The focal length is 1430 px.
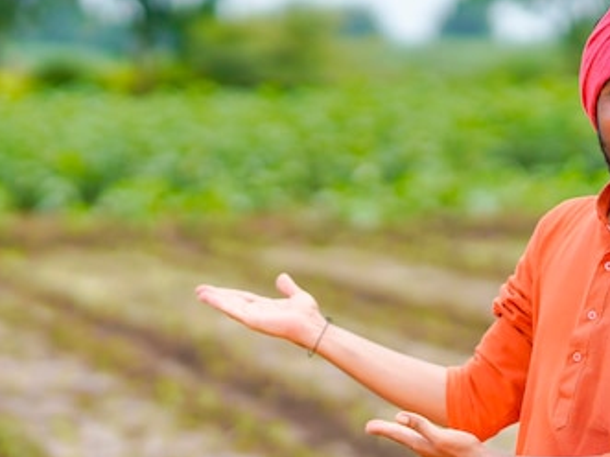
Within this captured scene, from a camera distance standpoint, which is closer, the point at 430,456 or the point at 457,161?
the point at 430,456

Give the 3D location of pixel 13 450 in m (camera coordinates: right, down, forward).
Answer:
(-1.15, 0.88, 5.71)

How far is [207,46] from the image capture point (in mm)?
32417

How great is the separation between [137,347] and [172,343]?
0.18 m

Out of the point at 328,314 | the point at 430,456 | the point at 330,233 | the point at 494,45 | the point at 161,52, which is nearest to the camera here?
the point at 430,456

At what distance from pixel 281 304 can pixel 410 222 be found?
9472 mm

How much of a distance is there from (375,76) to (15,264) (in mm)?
22556

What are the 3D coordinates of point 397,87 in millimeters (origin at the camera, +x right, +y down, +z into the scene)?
(1255, -1919, 19502)

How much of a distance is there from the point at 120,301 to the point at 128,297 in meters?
0.13

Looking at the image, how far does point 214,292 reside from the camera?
227 centimetres

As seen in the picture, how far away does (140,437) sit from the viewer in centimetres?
595

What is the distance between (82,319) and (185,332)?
2.71 ft

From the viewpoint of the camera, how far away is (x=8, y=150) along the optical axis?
42.9ft

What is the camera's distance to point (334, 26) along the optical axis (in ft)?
109

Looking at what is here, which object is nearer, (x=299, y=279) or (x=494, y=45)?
(x=299, y=279)

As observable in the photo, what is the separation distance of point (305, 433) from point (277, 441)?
18 cm

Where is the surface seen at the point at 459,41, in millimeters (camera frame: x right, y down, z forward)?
(6064, -7329, 56024)

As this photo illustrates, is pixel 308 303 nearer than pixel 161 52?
Yes

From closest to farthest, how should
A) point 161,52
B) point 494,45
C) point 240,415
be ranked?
point 240,415 < point 161,52 < point 494,45

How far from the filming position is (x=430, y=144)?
543 inches

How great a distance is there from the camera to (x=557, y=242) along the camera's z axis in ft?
6.63

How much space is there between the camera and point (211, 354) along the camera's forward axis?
7231 millimetres

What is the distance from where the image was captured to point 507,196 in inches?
489
